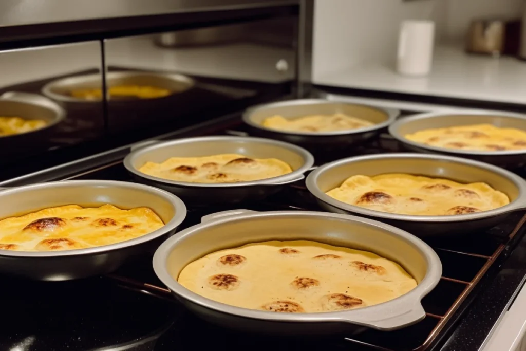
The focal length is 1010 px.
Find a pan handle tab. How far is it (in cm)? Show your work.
Position in the image: (392, 318)
Edges: (344, 321), (425, 312)
Size in the image = sqrt((425 - 344)^2 + (321 - 312)^2) = 81 px
Actual size ≈ 5.9 cm
Distance from the camera = focal length * actual size / size in the image = 1010 * 5.9 / 81 = 73.6 cm
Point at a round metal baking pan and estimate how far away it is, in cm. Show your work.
Position in the image: (306, 231)
Edges: (155, 258), (439, 279)
Size in the image = sqrt((439 - 155)^2 + (279 - 258)^2) = 285 px
Actual size ≈ 24.4 cm
Distance from the camera = focal length * actual size / size in the image = 1010 * 24.4 / 285 = 86.5 cm
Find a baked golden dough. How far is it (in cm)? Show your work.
Position in the image: (296, 278)
Edges: (176, 278), (416, 282)
Size in the image = sqrt((416 - 176)^2 + (282 - 278)^2) = 240 px
Actual size ≈ 20.5 cm
Distance from the camera = focal length * actual size / size in the image = 1010 * 20.5 / 240 = 86.3 cm
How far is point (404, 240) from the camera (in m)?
0.88
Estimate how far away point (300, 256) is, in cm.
90.8
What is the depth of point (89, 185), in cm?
98.4
